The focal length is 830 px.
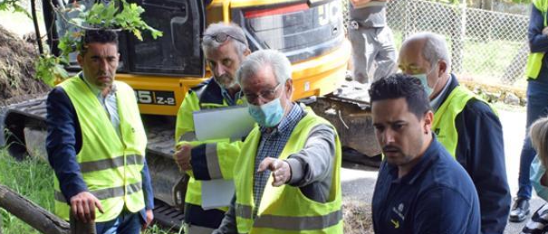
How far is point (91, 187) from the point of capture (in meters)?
3.96

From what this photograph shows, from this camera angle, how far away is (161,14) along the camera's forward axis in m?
6.50

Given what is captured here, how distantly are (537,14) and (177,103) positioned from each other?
279cm

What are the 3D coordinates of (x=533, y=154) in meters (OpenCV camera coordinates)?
(1.71, 0.25, 5.56)

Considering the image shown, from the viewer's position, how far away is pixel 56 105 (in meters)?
3.92

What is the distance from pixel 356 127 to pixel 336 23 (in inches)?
38.4

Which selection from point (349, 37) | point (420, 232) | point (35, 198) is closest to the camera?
point (420, 232)

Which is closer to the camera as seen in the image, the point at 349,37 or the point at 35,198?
the point at 35,198

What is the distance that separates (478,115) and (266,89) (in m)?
0.96

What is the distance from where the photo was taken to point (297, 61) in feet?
22.3

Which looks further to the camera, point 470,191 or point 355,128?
point 355,128

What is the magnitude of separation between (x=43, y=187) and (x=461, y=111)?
4.04 metres

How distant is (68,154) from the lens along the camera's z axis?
3.85m

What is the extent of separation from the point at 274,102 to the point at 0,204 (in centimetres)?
185

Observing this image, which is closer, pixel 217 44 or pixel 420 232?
pixel 420 232

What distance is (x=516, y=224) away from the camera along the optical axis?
600 cm

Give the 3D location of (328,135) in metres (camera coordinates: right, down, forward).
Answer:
(0.20, 0.07, 3.05)

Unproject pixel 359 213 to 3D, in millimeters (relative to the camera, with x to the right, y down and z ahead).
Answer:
(648, 739, 6368)

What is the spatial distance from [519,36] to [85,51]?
797 cm

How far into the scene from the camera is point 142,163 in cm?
425

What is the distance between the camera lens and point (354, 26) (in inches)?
363

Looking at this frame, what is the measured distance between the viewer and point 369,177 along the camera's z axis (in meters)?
7.68

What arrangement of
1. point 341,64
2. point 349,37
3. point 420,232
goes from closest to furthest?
point 420,232 → point 341,64 → point 349,37
